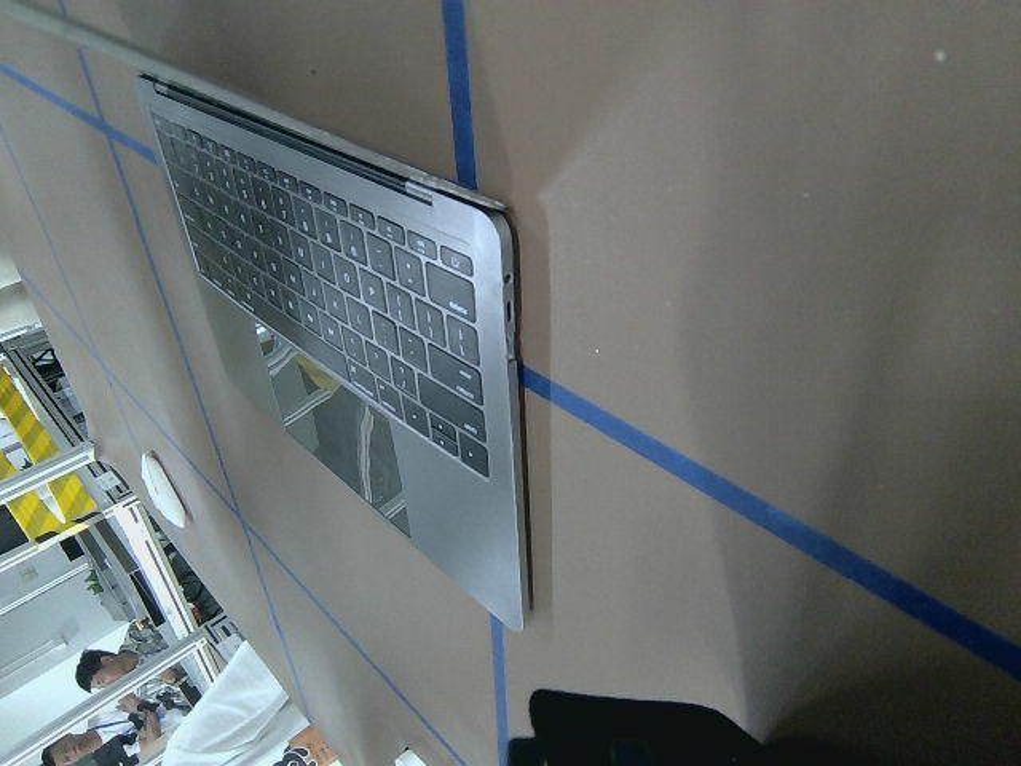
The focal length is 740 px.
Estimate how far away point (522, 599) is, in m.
0.332
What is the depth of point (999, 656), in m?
0.173
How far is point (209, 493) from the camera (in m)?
0.824
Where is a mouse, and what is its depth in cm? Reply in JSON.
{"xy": [168, 503], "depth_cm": 99.4}
